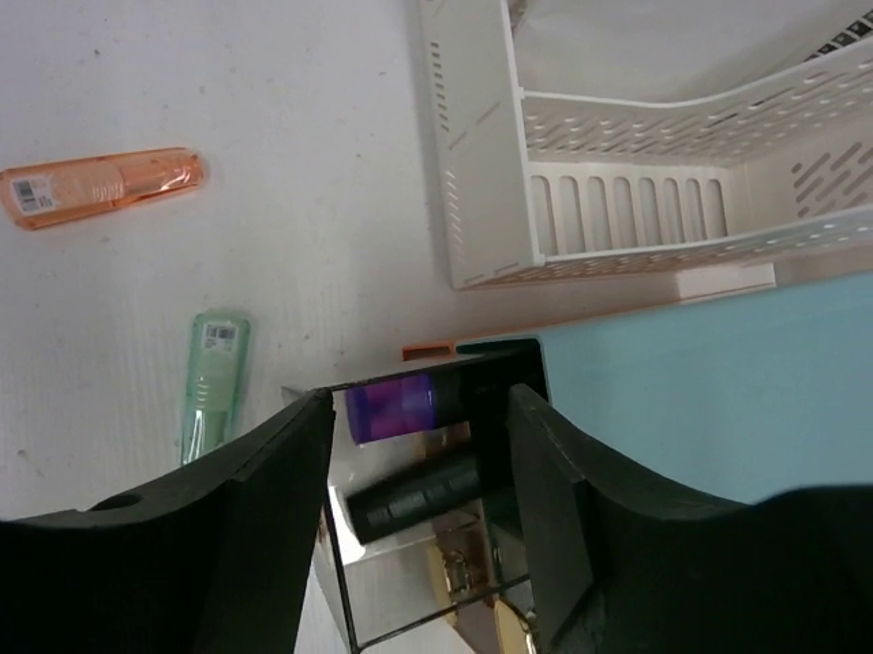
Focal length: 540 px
To push the purple cap at (x=413, y=414) away from the pale green tube, should I put my hand on the left or right side of the purple cap at (x=413, y=414), as seen from the camera?
Answer: left
Seen from the camera, is the motion right or left when the hand shifts sideways from where the purple cap at (x=413, y=414) is to where the pale green tube is?
Answer: left
